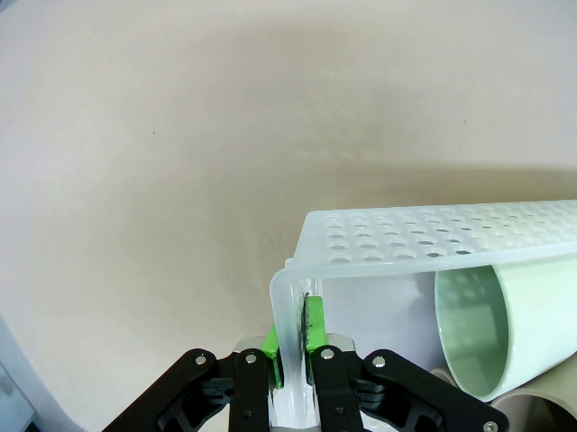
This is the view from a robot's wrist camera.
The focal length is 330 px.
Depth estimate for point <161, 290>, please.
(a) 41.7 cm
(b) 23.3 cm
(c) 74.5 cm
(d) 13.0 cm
b

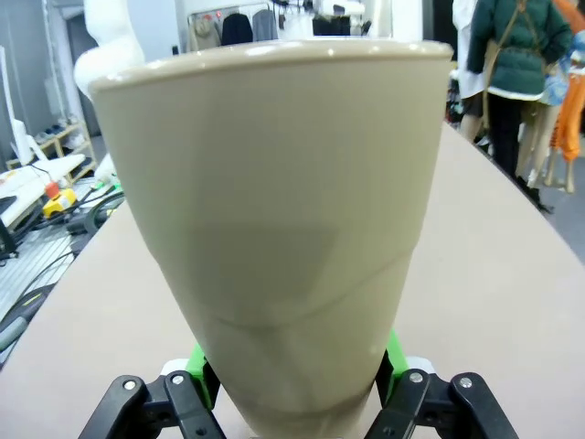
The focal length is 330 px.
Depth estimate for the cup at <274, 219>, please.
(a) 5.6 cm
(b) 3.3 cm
a

